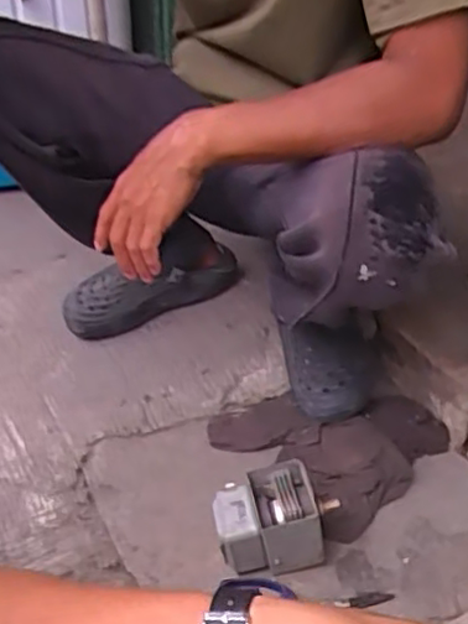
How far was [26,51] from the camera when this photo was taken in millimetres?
795

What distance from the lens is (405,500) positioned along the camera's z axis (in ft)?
2.775

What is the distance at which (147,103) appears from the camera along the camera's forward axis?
854mm

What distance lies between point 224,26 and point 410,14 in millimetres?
228

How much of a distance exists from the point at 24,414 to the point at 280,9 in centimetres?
56.6

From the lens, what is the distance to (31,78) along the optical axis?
0.791 meters

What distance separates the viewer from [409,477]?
33.82 inches

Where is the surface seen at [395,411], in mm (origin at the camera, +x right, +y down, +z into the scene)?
(210, 130, 968)

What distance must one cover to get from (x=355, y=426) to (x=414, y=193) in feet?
1.227

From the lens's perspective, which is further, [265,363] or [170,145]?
[265,363]

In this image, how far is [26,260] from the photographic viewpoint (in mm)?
1245

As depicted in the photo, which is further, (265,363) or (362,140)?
(265,363)

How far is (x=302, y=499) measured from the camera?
76.7 cm

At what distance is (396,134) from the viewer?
0.708m

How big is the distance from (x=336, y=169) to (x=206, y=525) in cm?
39.1

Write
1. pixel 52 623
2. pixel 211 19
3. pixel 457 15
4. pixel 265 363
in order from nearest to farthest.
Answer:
pixel 52 623, pixel 457 15, pixel 211 19, pixel 265 363

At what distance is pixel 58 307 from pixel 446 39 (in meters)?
0.648

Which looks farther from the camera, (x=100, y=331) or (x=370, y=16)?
(x=100, y=331)

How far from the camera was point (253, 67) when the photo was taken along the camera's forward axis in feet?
2.711

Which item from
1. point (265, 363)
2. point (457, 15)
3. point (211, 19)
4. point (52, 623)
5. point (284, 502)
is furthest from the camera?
point (265, 363)

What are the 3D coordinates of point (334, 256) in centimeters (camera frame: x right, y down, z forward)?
(8.4, -4.4, 64.5)

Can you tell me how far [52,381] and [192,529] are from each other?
31.7 cm

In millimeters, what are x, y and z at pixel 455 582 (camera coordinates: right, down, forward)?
(229, 278, 742)
